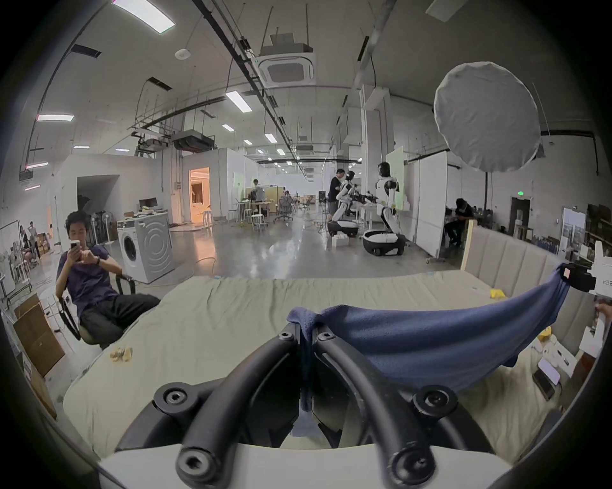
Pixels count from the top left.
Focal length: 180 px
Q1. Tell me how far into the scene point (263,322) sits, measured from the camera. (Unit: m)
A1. Close to 0.66 m.

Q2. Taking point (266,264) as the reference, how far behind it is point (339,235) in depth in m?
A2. About 0.81 m.

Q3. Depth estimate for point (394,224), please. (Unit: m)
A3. Roughly 2.81 m from the viewpoint.

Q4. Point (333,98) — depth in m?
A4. That's 5.01 m.

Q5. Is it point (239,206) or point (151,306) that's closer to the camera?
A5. Point (151,306) is nearer.

